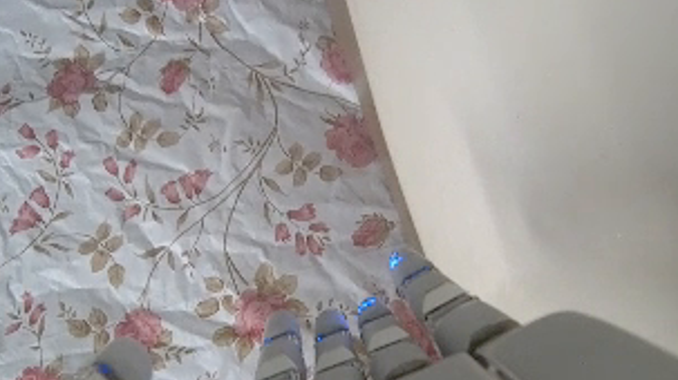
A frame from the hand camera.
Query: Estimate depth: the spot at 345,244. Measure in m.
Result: About 0.535 metres.
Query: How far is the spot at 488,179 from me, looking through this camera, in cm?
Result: About 25.3 centimetres.
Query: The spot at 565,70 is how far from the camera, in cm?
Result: About 17.4 centimetres.
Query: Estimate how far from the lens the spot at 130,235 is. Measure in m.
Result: About 0.522 metres.
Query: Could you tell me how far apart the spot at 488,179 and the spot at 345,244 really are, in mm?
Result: About 296 millimetres.
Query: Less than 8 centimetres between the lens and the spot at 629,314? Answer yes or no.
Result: No.
